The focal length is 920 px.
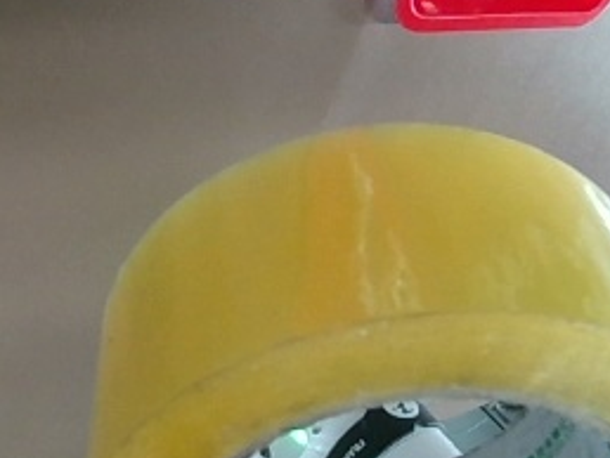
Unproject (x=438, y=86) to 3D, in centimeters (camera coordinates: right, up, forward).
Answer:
(11.3, 12.3, 80.4)

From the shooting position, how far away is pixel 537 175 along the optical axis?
0.15 metres

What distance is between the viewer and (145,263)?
0.496 feet

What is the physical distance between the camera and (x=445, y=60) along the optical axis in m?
0.79

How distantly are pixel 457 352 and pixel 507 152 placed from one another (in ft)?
0.13

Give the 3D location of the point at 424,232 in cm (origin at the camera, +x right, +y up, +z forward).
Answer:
(1.6, 0.0, 12.9)

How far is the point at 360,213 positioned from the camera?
13.3 centimetres

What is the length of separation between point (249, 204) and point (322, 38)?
1.810ft

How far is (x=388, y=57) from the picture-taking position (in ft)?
2.42

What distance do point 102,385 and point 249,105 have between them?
54.0 centimetres

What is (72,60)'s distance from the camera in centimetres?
54.9

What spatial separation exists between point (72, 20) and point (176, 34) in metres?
0.08

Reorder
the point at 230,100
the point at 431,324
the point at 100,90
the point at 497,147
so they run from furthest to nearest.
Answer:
the point at 230,100
the point at 100,90
the point at 497,147
the point at 431,324

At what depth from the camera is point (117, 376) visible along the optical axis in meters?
0.14

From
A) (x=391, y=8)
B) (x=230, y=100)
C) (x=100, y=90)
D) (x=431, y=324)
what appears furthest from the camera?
(x=391, y=8)

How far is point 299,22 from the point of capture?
2.133 ft

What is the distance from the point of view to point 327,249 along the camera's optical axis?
12.9cm

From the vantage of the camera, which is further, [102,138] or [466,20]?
[466,20]

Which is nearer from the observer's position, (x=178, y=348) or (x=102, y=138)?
(x=178, y=348)

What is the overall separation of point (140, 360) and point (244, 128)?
0.56 m

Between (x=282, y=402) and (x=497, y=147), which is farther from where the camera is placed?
(x=497, y=147)

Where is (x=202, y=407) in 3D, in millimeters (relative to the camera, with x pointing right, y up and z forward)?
(-14, -24, 124)

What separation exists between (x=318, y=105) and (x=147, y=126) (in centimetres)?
15.5
